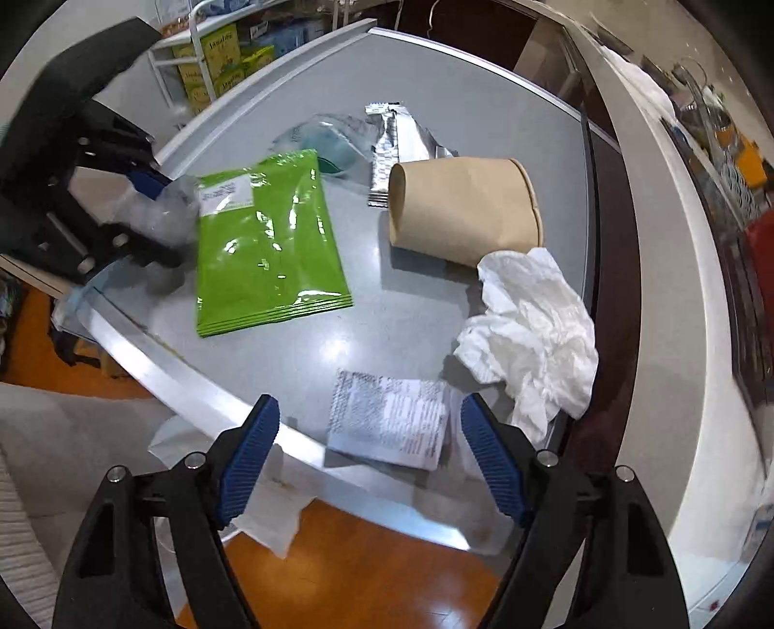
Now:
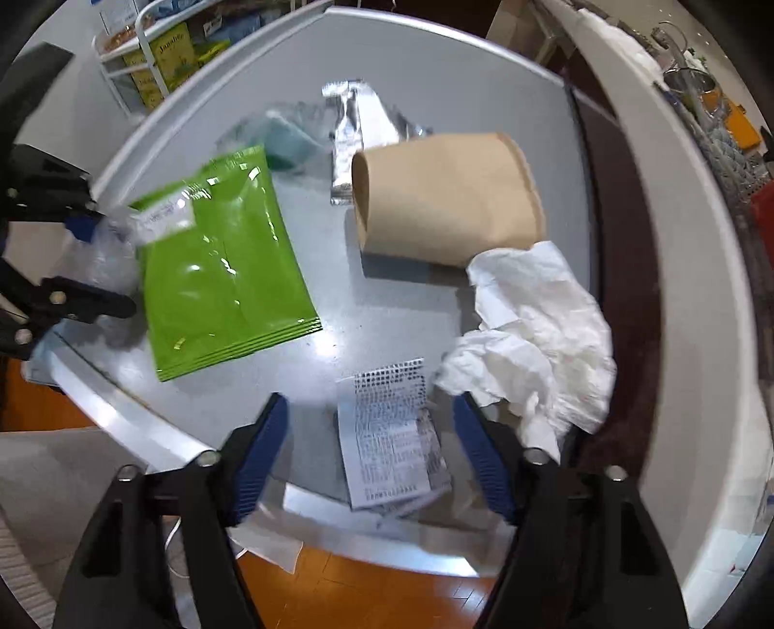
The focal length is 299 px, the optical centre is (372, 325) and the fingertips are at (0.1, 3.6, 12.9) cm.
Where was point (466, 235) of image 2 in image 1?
[479, 239]
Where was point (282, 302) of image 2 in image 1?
[320, 280]
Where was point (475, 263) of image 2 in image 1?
[483, 262]
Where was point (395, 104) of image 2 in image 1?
[428, 127]
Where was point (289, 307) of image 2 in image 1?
[326, 284]
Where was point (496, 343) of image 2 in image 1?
[499, 326]
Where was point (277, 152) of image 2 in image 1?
[325, 156]
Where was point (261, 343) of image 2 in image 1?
[298, 311]
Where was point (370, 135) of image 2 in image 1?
[405, 151]
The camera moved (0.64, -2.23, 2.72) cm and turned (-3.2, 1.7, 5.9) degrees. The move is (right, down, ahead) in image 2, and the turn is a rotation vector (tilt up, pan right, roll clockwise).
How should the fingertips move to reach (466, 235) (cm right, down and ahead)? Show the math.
Same point in image 1: (479, 239)
Lens distortion: too large to triangulate
Depth ≈ 13.1 cm
Right of the camera ≈ 4.4 cm
Down from the camera ≈ -4.2 cm
Offset = (right, down, depth) − fingertips = (4.4, -4.2, 13.1) − (0.1, 3.6, 12.9) = (4.3, -7.8, 0.2) cm
Between the fingers? no
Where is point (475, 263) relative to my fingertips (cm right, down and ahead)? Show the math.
Same point in image 1: (483, 262)
Lens distortion: small
Without the rotation = (483, 262) rotated by (3.2, -1.7, -5.9) degrees = (467, 234)
Parallax in y = 234 − 263 = -29 px
Pixels from centre = 234 − 325 = -91 px
Depth = (focal length × move down − pixels from centre × move ahead) / parallax = (299 × (-2.23) − (-91) × 2.72) / (-29) = (-666.77 − (-247.52)) / (-29) = -419.25 / (-29) = 14.5 cm
Right of the camera ≈ 5.2 cm
Down from the camera ≈ -3.2 cm
Offset = (right, down, depth) − fingertips = (5.2, -3.2, 14.5) − (0.1, 3.6, 12.9) = (5.1, -6.8, 1.6) cm
Between the fingers? no
